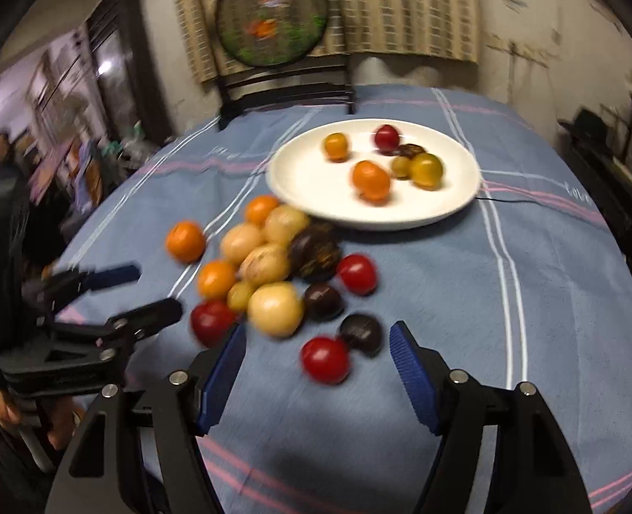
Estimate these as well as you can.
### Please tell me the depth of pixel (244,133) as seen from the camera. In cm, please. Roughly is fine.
About 50 cm.

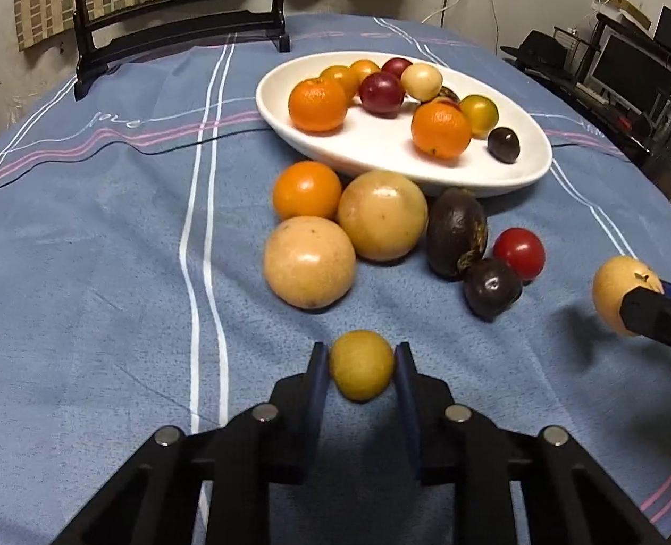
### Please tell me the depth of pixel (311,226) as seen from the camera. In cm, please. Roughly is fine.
About 15 cm.

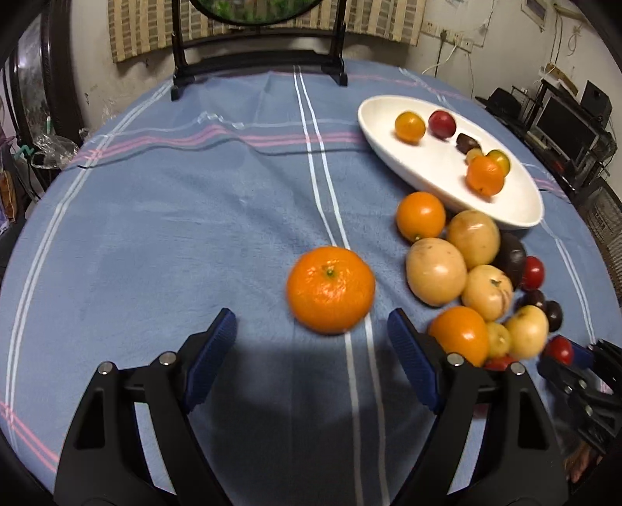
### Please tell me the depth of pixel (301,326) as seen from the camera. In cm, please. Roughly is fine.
About 13 cm.

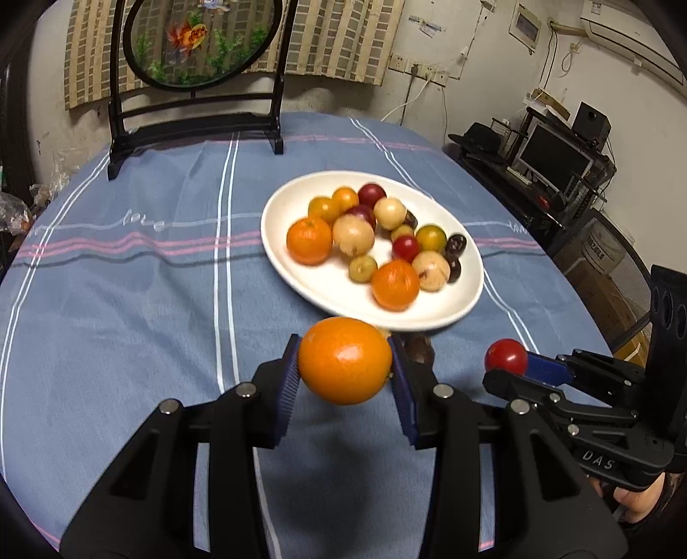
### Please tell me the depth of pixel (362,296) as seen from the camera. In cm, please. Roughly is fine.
About 25 cm.

